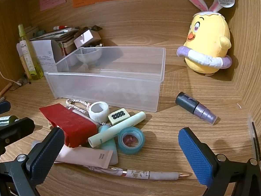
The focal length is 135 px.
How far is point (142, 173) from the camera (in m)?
0.147
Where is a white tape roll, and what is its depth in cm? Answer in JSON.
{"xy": [98, 109], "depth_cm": 25.0}
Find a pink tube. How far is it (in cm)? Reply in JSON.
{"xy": [86, 157], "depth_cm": 16.4}
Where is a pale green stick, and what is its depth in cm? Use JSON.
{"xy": [117, 129], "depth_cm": 19.9}
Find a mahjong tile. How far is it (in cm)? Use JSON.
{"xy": [119, 115], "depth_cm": 23.3}
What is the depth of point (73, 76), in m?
0.255
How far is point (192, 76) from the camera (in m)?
0.338
